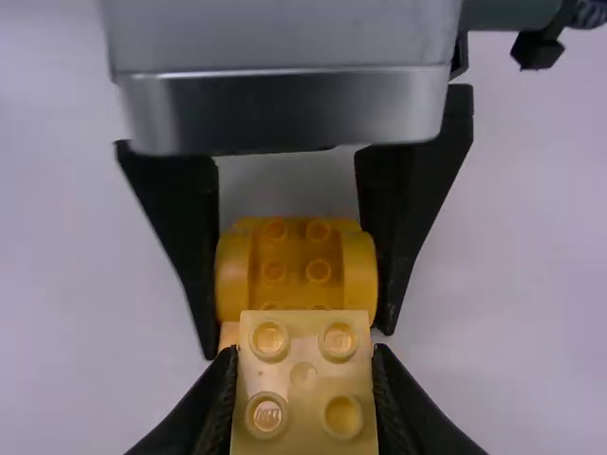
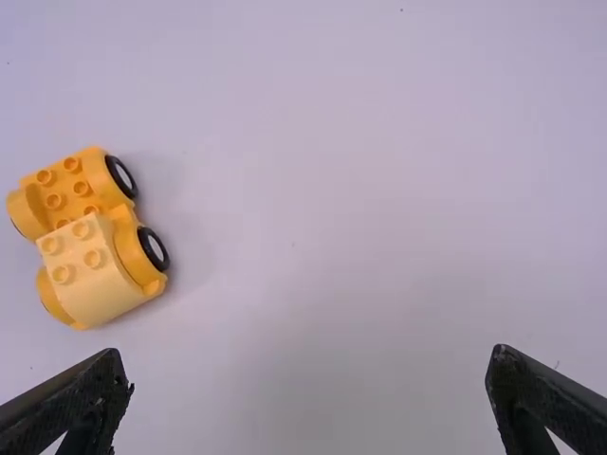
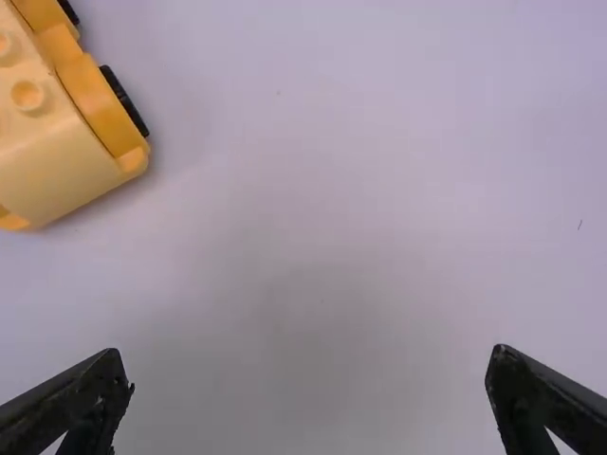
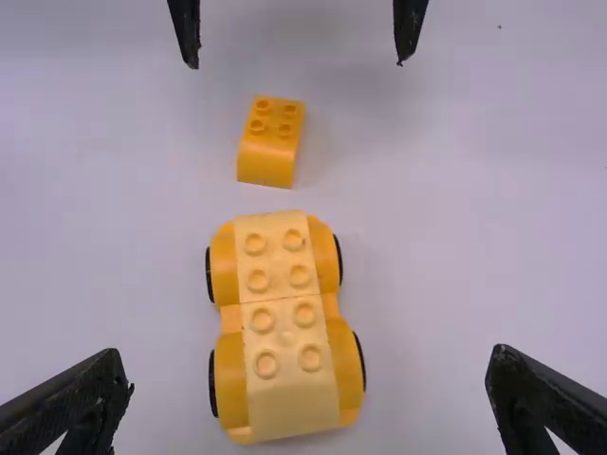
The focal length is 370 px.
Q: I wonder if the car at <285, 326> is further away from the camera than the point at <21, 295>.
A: no
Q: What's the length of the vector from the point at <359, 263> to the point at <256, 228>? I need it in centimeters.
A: 6.6
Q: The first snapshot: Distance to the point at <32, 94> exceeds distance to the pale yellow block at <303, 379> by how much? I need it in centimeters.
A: 12.1
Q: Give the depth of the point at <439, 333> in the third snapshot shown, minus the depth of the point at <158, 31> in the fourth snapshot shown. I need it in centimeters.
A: -12.0
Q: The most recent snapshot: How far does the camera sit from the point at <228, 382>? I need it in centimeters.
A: 13.3
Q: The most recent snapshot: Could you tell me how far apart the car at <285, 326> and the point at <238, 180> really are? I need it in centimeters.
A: 10.9
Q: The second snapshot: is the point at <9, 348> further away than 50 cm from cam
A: no
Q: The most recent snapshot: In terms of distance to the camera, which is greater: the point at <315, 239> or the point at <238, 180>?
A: point at <238, 180>
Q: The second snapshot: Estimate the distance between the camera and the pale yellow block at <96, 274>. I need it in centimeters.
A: 17.8
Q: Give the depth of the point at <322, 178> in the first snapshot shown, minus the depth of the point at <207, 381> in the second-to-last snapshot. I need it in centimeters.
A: 4.3
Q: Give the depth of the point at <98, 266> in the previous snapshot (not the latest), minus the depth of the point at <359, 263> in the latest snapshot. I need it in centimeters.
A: -6.0
